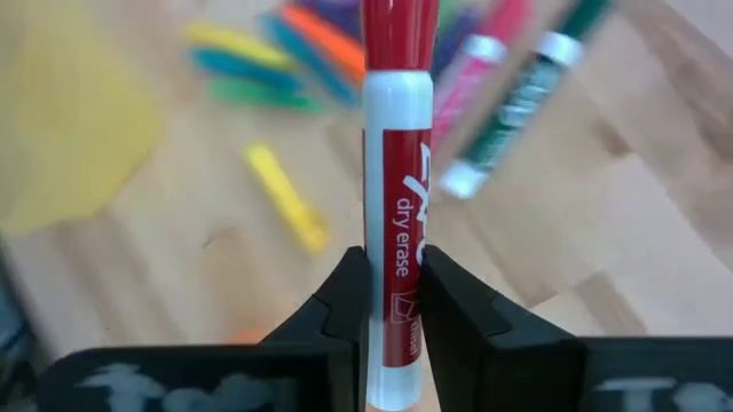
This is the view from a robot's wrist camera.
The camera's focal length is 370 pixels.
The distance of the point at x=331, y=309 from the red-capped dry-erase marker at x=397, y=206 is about 32 mm.
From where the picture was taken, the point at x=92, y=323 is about 312 mm away.
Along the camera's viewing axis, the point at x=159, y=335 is 289 mm out.
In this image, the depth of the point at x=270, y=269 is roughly 258 mm.
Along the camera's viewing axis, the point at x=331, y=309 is 68 mm out.
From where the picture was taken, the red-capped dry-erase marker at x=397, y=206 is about 90 mm away.
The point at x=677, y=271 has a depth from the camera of 185 mm.
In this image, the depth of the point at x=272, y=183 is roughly 250 mm.
